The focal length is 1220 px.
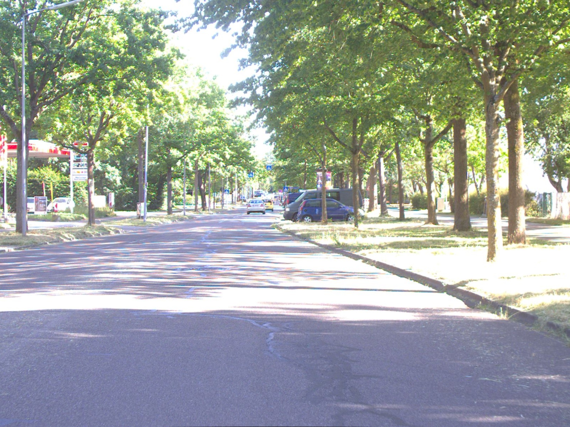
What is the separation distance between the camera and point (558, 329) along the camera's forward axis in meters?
14.4

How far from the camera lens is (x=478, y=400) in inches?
369

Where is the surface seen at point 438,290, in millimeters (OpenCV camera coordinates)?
(2583, 1294, 20666)

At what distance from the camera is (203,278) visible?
2254cm

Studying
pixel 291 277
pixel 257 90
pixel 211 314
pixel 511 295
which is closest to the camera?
pixel 211 314

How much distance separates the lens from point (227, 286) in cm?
2035

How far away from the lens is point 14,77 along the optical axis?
47204mm

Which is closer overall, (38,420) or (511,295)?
(38,420)

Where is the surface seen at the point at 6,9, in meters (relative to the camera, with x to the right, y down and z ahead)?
(-10.56, -7.70, 46.12)

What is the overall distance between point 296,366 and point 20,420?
3496 millimetres

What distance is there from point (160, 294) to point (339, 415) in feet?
33.5

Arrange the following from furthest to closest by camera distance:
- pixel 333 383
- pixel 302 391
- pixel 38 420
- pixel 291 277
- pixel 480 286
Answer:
pixel 291 277 > pixel 480 286 > pixel 333 383 > pixel 302 391 > pixel 38 420

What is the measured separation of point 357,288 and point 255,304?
3.95m

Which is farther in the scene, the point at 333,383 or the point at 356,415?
the point at 333,383

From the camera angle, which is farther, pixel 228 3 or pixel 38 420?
pixel 228 3

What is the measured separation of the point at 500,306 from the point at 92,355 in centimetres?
759

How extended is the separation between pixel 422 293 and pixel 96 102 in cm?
3682

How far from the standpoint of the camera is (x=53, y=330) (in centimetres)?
1344

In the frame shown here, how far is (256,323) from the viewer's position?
48.4ft

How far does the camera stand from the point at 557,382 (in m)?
10.4

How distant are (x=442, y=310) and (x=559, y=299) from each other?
5.28 feet

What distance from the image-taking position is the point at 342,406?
29.7 ft

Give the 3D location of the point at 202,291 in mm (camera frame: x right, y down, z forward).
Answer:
(-1312, 1227, 19394)
